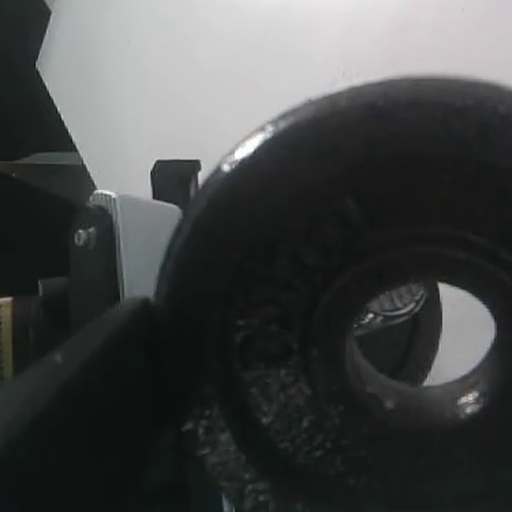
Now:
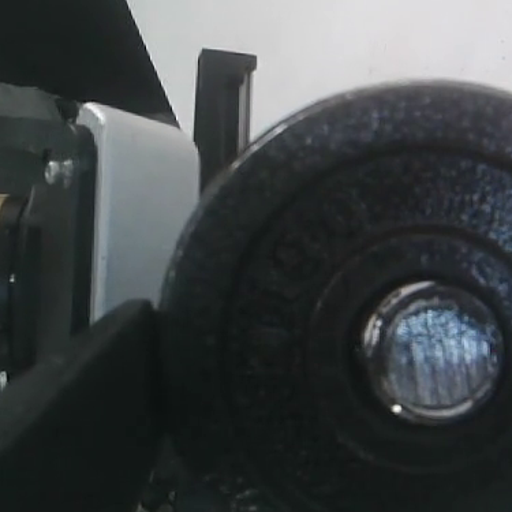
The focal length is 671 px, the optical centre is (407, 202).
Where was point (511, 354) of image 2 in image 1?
moved
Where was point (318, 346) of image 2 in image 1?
moved
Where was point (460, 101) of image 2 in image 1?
moved
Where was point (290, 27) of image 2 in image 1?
[209, 146]
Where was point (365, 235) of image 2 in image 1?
moved
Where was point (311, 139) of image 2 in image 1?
moved
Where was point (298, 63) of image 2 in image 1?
hidden
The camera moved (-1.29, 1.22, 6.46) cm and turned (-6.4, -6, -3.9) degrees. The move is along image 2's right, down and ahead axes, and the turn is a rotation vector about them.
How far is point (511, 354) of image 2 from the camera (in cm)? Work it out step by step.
Same point in image 1: it moved, so can't triangulate
Depth by eye ≈ 9.8 cm
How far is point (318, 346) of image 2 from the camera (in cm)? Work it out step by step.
Same point in image 1: it moved, so can't triangulate
Depth by eye ≈ 9.8 cm
